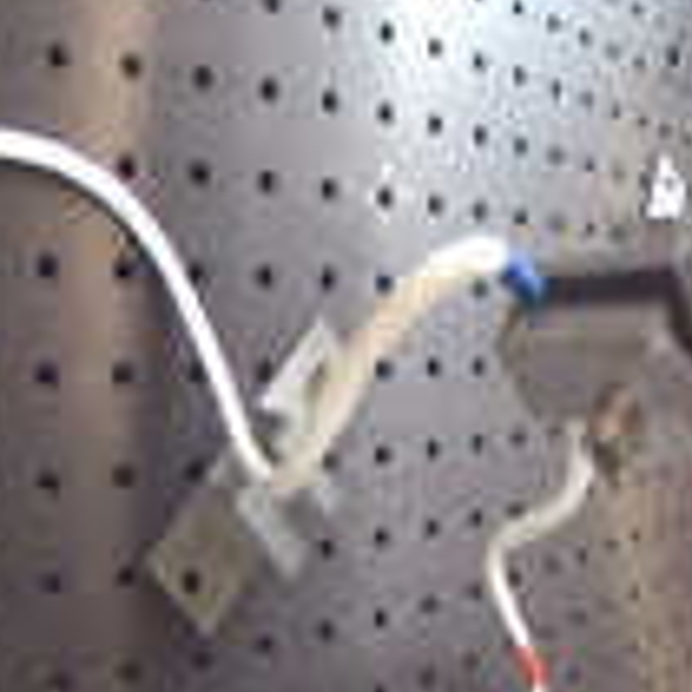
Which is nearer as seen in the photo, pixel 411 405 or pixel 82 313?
pixel 82 313

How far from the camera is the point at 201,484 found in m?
0.221

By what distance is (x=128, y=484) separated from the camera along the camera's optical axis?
0.228 metres

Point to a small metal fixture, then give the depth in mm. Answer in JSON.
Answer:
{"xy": [253, 517], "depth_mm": 202}

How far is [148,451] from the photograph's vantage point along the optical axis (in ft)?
0.700

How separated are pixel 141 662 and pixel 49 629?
0.032m

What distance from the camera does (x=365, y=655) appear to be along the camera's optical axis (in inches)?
10.19

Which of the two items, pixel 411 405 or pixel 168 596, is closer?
pixel 168 596

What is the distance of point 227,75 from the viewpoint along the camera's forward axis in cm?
22.4

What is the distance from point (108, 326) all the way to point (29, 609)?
0.071 metres

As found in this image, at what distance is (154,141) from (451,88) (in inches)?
4.96

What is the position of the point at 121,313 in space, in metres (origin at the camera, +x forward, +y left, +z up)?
(0.208, 0.069, 0.008)

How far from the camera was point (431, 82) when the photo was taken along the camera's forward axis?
0.886ft

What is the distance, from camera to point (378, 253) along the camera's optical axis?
0.258 meters

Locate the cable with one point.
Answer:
[365, 339]

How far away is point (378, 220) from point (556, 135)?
0.357ft

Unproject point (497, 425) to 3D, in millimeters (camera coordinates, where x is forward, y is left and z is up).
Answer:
(293, -65, -26)

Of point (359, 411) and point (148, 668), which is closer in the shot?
point (148, 668)

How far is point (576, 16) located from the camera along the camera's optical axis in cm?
31.9
